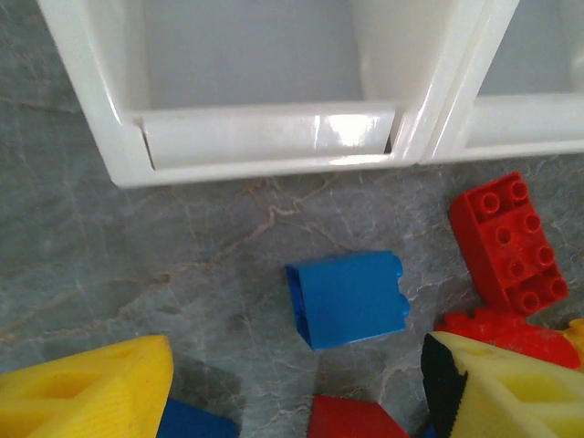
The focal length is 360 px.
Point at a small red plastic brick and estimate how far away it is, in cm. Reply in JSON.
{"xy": [507, 253], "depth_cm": 16.3}
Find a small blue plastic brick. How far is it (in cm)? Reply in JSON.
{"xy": [348, 300], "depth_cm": 13.7}
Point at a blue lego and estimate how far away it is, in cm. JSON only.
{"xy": [183, 420], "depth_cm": 14.2}
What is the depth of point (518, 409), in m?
0.057
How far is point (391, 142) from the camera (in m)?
0.139
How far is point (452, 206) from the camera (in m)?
0.175
